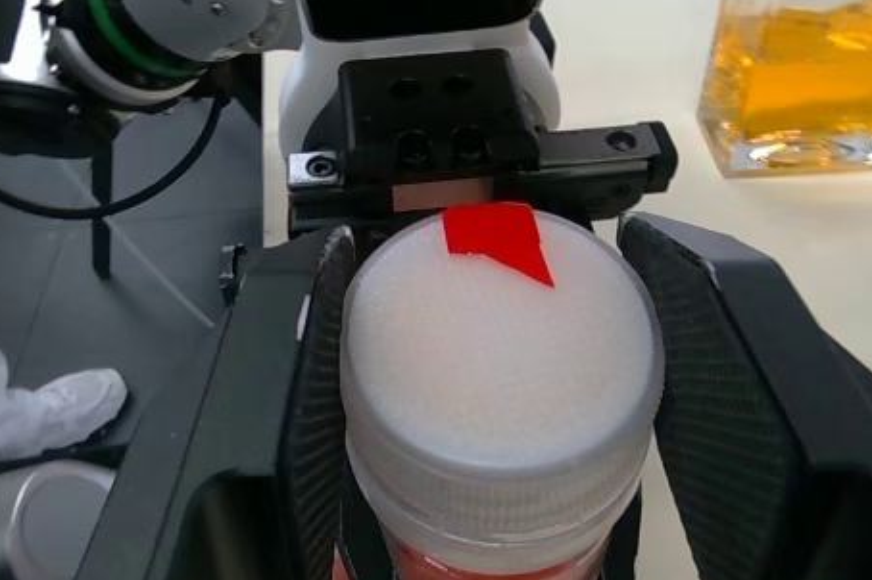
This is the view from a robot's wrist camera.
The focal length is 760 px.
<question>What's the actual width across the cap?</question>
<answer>34 mm</answer>
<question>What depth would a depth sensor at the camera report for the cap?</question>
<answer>84 mm</answer>
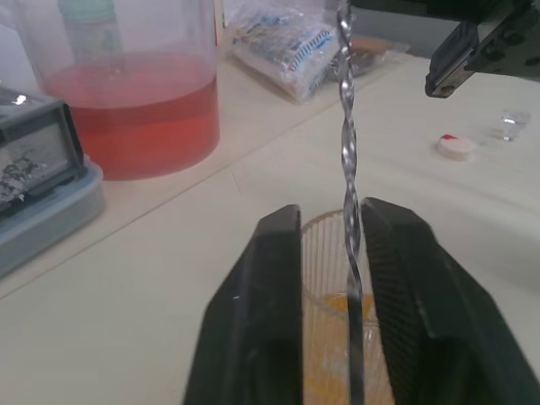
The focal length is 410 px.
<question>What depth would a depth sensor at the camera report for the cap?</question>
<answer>415 mm</answer>
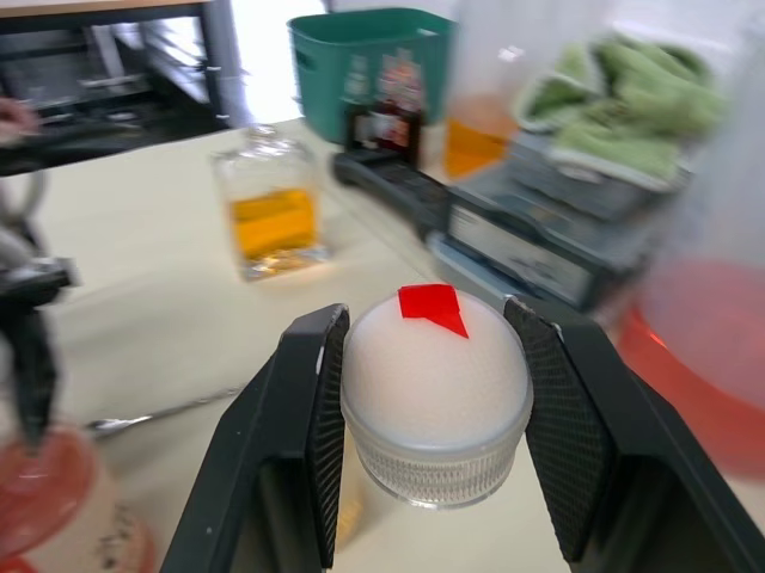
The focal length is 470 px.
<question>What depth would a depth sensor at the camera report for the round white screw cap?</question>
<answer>79 mm</answer>
